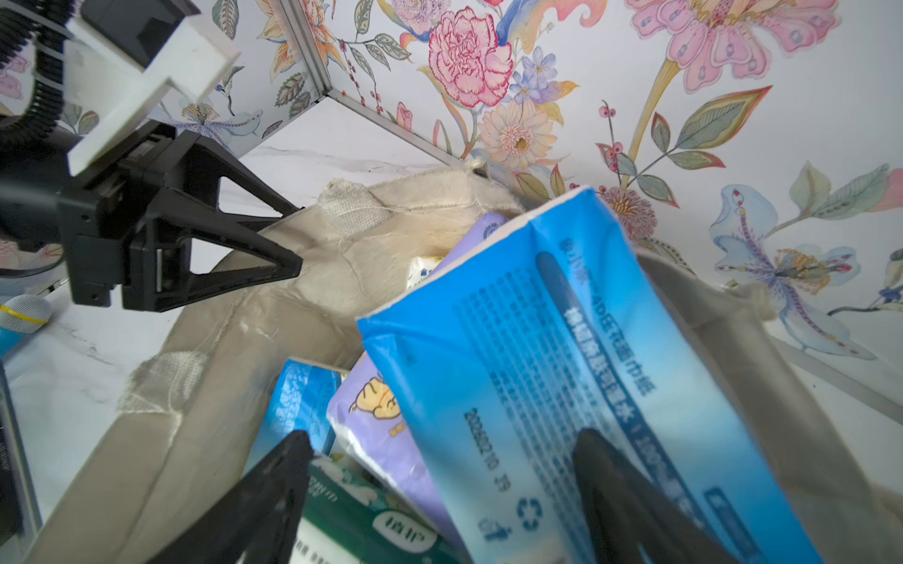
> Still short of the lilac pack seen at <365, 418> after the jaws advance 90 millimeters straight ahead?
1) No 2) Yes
1)
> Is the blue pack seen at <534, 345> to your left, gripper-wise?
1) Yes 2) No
2)
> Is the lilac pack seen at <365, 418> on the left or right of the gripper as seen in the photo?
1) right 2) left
2)
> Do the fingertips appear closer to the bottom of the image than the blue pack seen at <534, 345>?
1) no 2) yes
2)
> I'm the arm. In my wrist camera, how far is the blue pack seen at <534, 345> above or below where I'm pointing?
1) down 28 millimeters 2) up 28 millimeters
2)
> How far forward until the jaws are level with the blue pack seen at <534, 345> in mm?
11 millimeters.
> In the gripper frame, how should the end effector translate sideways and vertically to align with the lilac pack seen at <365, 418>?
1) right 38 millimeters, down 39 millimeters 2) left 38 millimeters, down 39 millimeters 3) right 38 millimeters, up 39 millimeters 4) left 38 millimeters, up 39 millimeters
2)
